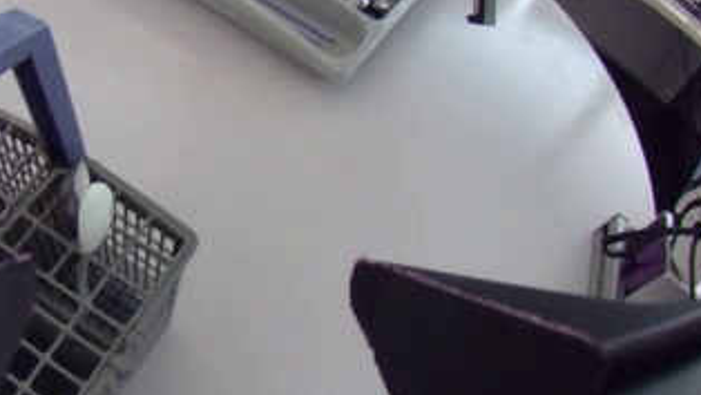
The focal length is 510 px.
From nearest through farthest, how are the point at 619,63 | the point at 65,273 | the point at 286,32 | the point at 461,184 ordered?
the point at 65,273, the point at 286,32, the point at 461,184, the point at 619,63

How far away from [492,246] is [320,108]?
0.627 ft

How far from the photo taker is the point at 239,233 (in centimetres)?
34.7

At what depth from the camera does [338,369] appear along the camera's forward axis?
0.324m

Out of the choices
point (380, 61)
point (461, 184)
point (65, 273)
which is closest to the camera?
point (65, 273)

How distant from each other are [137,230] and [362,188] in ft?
0.738

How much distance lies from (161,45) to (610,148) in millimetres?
529

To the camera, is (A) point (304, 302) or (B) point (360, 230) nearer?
(A) point (304, 302)

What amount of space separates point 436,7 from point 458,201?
276 mm

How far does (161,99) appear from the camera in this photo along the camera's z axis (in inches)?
14.95

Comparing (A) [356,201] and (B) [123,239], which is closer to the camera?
(B) [123,239]

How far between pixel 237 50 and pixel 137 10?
0.350ft

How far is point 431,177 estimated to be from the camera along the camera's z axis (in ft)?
1.436

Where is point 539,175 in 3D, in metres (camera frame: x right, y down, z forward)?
(0.195, -0.018, 0.494)

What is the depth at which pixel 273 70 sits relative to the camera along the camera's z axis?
1.436 ft

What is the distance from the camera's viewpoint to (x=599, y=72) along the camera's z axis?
66.4 centimetres

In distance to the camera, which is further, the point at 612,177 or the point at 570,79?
the point at 570,79

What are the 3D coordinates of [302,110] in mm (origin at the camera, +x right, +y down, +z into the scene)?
(-40, -74, 425)

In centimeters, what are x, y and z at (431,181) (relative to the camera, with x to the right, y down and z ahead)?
(7.1, -1.2, 43.5)

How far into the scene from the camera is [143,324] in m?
0.182

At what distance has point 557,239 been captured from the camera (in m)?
0.459

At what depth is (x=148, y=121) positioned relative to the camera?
0.365 meters

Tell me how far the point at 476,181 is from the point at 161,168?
275 millimetres
